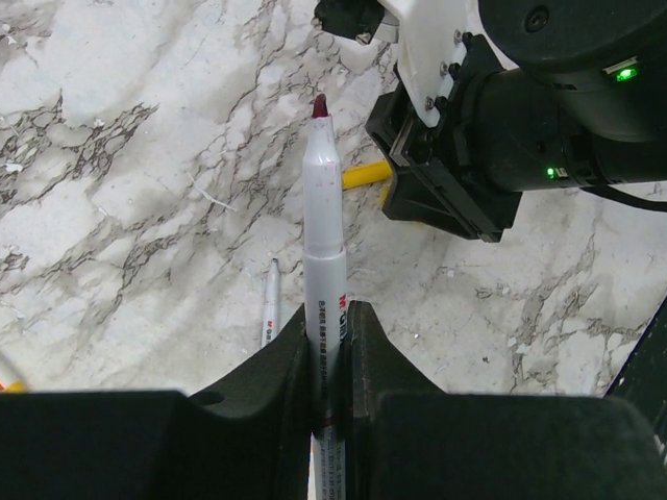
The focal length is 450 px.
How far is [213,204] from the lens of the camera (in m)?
0.301

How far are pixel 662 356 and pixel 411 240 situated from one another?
0.228 metres

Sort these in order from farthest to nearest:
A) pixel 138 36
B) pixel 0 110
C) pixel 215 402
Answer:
pixel 138 36 > pixel 0 110 > pixel 215 402

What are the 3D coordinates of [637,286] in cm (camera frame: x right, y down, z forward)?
(24.8, 3.0, 35.4)

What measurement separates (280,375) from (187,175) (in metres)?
0.244

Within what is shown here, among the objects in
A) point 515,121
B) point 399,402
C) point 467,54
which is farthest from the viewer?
point 467,54

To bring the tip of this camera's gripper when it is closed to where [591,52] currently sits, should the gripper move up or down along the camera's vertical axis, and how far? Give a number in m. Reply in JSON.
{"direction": "up", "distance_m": 0.066}

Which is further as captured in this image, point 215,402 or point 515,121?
point 515,121

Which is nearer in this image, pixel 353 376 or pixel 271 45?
pixel 353 376

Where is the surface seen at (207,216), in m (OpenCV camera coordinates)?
(-0.081, -0.022, 0.299)

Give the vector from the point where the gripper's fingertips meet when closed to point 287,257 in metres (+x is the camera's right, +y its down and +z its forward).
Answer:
(-0.031, -0.015, 0.155)

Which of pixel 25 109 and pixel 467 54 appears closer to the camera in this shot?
pixel 467 54

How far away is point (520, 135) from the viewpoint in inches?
7.31

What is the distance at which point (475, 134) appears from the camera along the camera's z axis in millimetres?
203

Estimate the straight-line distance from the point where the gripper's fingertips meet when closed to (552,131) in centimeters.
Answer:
11.3

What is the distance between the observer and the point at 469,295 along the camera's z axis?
32.4cm

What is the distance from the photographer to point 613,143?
0.521 ft

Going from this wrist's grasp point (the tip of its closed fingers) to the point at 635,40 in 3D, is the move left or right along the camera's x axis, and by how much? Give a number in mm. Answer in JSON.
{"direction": "right", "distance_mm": 66}

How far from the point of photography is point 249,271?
0.975ft

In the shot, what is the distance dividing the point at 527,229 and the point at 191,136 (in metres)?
0.256

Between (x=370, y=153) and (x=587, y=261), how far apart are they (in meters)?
0.194

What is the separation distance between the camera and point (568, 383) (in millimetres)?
324

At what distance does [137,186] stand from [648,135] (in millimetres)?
274

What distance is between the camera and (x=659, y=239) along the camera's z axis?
0.368 metres

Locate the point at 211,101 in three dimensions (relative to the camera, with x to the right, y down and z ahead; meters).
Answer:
(-0.084, -0.102, 0.316)

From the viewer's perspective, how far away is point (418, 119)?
0.641ft

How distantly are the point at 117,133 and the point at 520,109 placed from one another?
247 mm
